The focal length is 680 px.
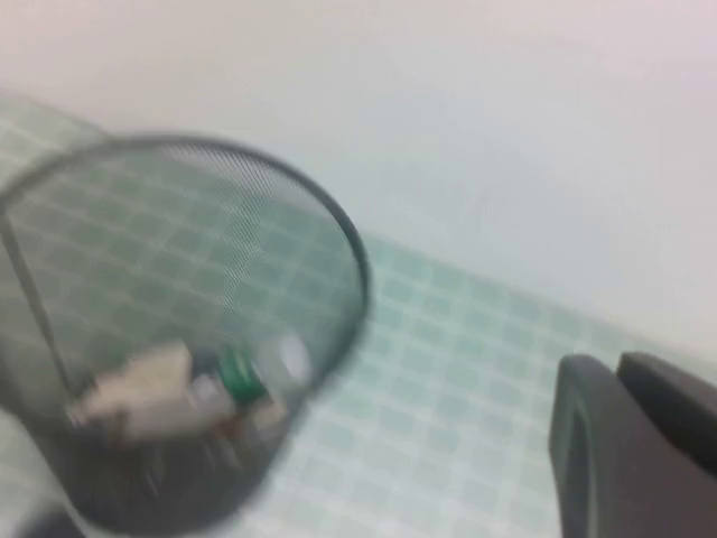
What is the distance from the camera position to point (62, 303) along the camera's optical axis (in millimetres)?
686

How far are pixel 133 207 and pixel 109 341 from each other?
180mm

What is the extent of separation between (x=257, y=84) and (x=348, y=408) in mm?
324

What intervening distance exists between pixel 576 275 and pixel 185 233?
429mm

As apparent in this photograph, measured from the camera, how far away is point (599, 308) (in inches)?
29.40

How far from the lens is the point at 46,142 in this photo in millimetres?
810

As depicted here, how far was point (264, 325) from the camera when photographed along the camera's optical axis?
0.706 meters

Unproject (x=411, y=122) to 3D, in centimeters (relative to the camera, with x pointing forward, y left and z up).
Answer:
(62.8, -5.1, 14.9)

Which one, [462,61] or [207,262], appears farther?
[207,262]

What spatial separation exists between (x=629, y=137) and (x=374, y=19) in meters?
0.233

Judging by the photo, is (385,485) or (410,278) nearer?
(385,485)

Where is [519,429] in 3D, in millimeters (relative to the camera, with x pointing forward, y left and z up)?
(679, -162, -146)

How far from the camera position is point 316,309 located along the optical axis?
728 millimetres

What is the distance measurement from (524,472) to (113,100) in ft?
1.854

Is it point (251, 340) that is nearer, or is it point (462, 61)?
point (462, 61)

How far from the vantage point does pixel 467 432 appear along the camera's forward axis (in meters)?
0.668

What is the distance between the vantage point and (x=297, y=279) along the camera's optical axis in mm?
749

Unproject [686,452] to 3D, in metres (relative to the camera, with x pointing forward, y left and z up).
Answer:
(0.087, -0.042, -0.021)

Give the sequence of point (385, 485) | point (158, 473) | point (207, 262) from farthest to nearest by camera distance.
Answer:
point (207, 262) > point (385, 485) > point (158, 473)

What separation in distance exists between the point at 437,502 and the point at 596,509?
575mm

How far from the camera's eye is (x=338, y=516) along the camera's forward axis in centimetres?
59.8

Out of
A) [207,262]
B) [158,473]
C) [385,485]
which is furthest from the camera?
[207,262]

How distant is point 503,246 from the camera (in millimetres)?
716
